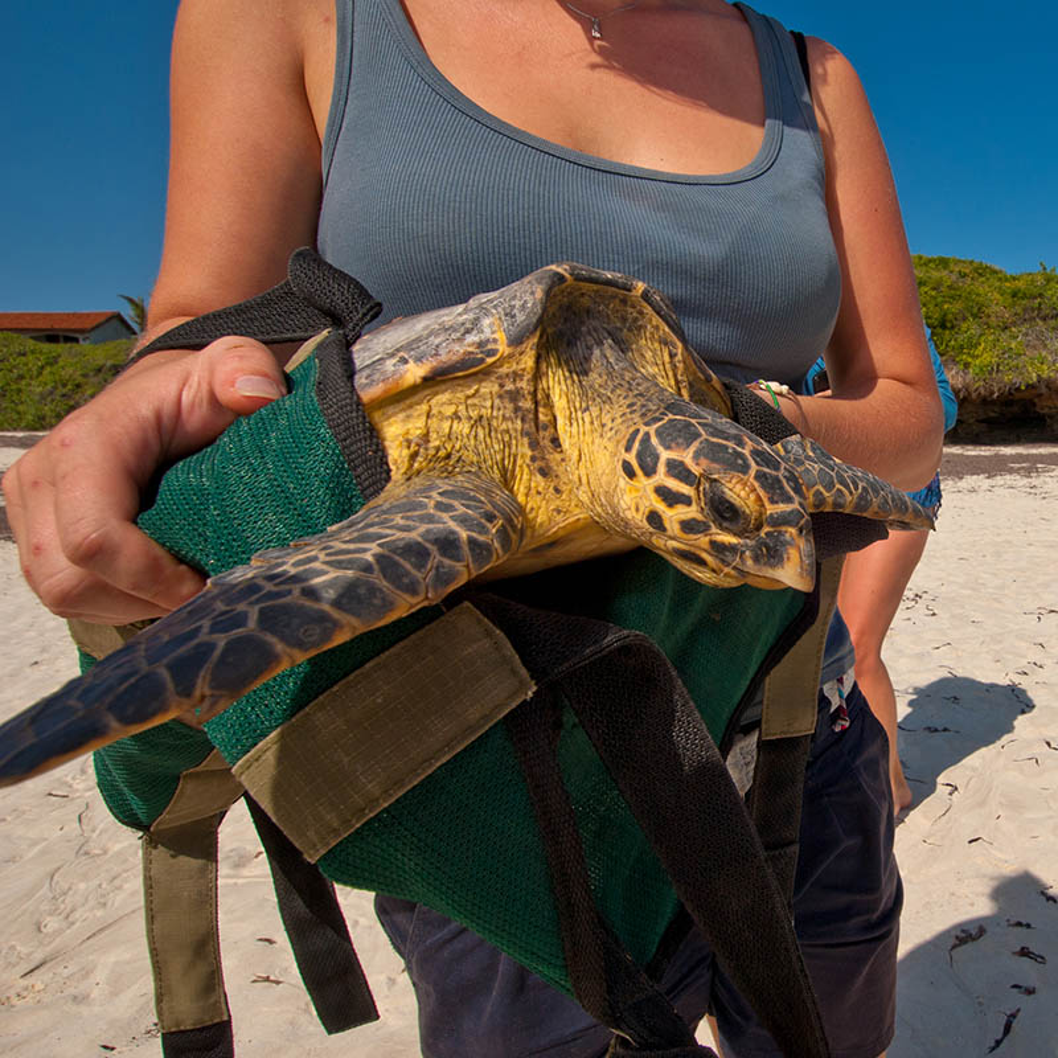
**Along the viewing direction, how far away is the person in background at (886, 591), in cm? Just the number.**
147.5

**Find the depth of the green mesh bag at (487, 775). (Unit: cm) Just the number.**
47.6

